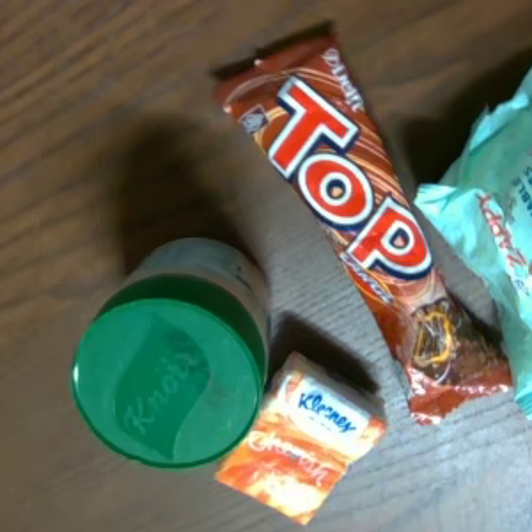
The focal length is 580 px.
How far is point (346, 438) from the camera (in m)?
0.255
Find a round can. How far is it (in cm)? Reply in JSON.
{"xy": [171, 355], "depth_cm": 18.9}
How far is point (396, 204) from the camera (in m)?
0.228
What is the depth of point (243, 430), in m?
0.198
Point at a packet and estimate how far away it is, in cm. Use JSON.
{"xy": [531, 213], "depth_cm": 21.0}
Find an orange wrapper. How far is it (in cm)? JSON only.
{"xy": [321, 426], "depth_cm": 25.3}
